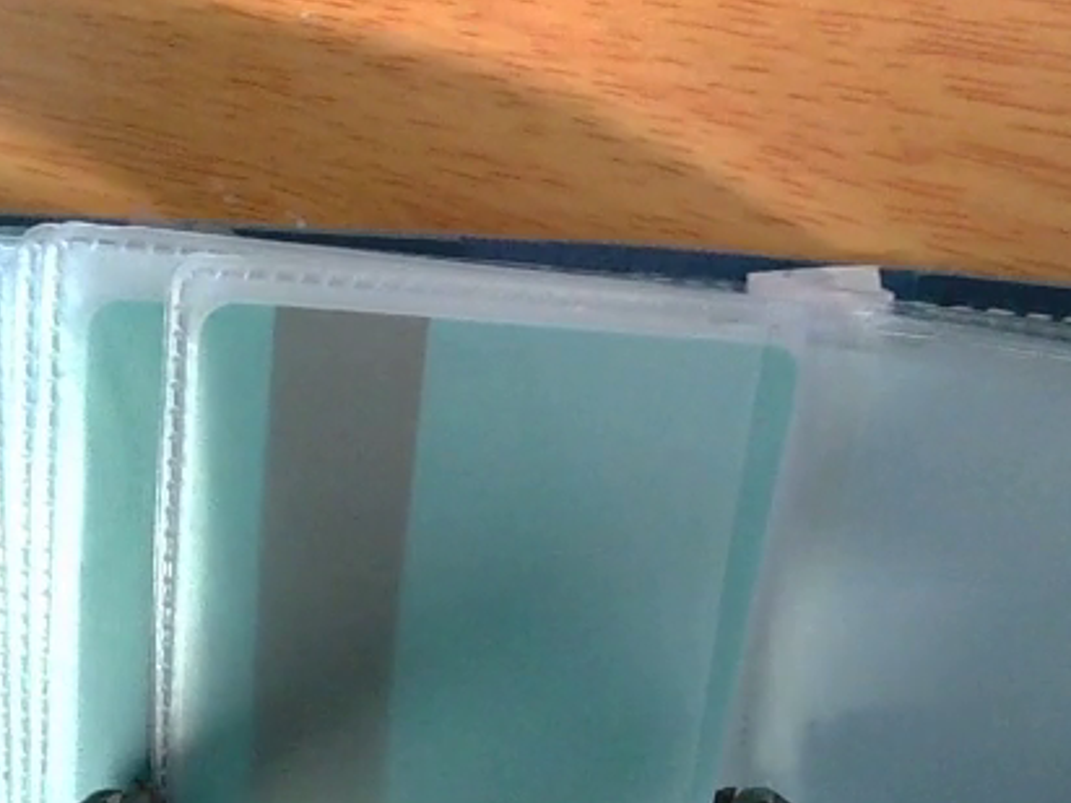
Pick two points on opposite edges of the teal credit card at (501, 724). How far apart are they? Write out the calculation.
True span ~ 5.3 cm
Endpoints: (164, 704), (719, 737)
Span in the image = sqrt((719 - 164)**2 + (737 - 704)**2) = 556 px
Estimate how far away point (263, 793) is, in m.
0.093
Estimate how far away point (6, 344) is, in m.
0.080
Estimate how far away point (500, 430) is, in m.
0.087
